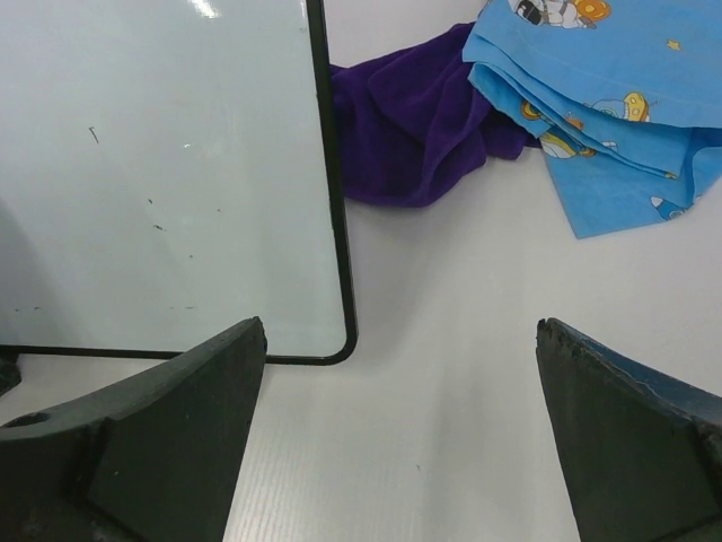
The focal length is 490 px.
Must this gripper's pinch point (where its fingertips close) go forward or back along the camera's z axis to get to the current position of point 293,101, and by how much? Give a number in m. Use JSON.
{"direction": "forward", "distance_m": 0.051}

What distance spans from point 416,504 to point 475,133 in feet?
0.742

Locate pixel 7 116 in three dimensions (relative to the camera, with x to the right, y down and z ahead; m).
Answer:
(-0.154, -0.067, 0.226)

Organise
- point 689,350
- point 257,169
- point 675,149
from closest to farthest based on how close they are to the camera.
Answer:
point 257,169 < point 689,350 < point 675,149

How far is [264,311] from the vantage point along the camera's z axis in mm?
257

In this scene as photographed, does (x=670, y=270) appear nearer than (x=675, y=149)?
Yes

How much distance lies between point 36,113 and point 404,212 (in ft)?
0.681

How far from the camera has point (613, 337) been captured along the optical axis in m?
0.278

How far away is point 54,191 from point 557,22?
347 millimetres

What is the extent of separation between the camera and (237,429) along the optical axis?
128mm

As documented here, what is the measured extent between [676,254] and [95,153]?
331 mm

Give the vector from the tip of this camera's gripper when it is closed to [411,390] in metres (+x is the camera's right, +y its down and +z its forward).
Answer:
(0.018, 0.052, 0.133)

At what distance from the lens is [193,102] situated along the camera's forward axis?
0.680ft

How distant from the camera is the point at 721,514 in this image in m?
0.060

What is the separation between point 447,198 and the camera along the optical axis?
1.110 ft

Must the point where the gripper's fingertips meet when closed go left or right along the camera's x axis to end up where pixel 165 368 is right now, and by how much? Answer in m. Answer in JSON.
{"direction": "left", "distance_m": 0.053}

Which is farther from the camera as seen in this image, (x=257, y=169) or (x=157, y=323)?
(x=157, y=323)

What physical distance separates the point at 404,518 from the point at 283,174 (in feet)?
0.604

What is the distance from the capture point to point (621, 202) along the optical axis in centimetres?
31.6

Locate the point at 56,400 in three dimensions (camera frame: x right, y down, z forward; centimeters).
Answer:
(-18.3, 7.8, 31.1)

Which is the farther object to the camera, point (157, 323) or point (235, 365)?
point (157, 323)

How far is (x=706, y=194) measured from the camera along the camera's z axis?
31.2 cm

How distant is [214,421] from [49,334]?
0.230m

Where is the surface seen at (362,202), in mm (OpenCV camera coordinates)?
(2, -48, 345)

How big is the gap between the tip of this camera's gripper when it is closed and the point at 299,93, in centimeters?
10.7

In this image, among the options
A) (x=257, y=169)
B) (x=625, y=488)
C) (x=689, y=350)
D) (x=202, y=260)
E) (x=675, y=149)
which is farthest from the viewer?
(x=675, y=149)

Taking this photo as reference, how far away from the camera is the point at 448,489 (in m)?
0.256
